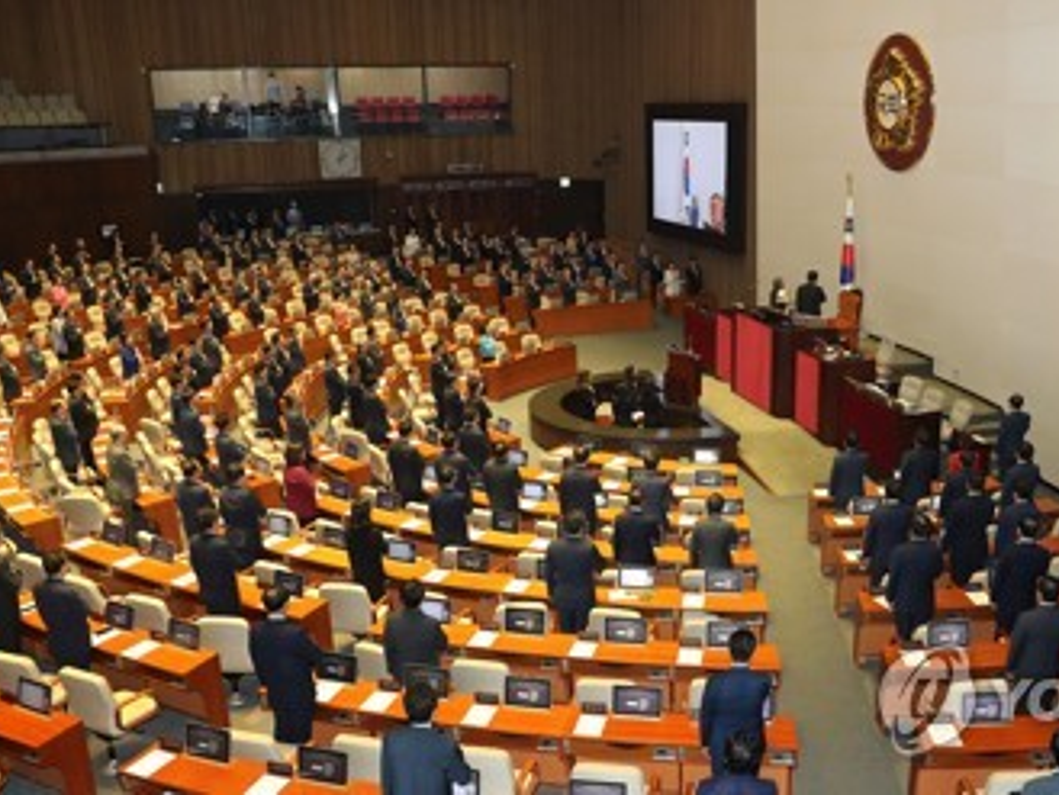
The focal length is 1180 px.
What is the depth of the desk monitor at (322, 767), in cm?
736.3
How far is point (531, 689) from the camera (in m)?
8.484
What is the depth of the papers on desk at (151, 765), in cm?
765.2
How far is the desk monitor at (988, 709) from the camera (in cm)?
822.7
